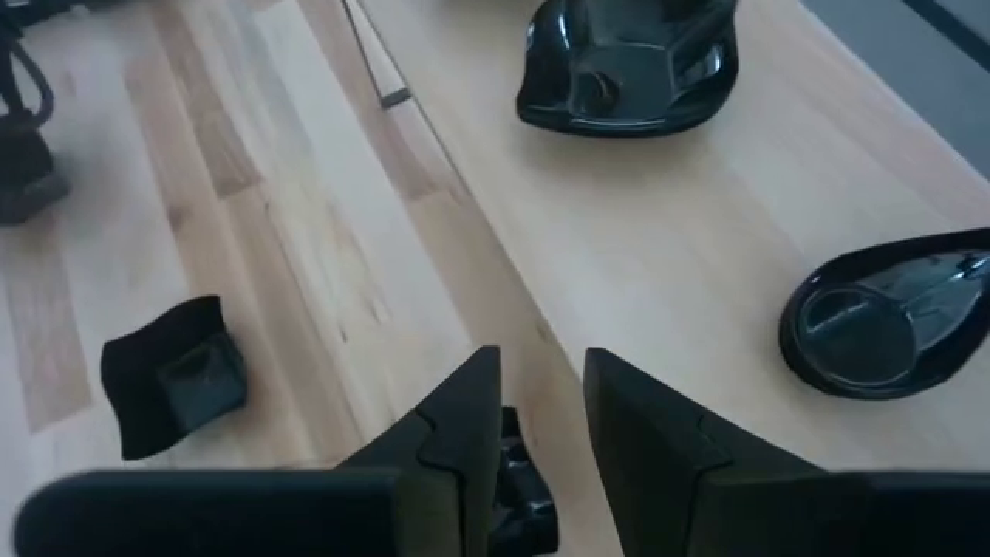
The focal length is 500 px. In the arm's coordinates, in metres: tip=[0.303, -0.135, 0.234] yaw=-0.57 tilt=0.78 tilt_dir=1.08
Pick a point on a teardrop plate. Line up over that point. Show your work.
Teardrop plate: at (890, 316)
Going straight down, the gripper lands at: (542, 459)
Gap right in the picture: about 0.118 m
Gap up in the picture: about 0.032 m
Picture right, in the arm's axes = (cos(yaw), sin(yaw)) = (cos(-0.57), sin(-0.57)) = (0.842, -0.540)
Picture up, in the arm's axes = (-sin(yaw), cos(yaw)) = (0.540, 0.842)
Move = gap right * picture right + gap up * picture up = 0.118 * (0.842, -0.540) + 0.032 * (0.540, 0.842) = (0.117, -0.037) m
New position = tip + move = (0.303, -0.135) + (0.117, -0.037) = (0.420, -0.172) m
Distance to move = sqrt(0.117^2 + (-0.037)^2) = 0.123 m
Already lined up (within 0.02 m)? 0.123 >= 0.02, so no
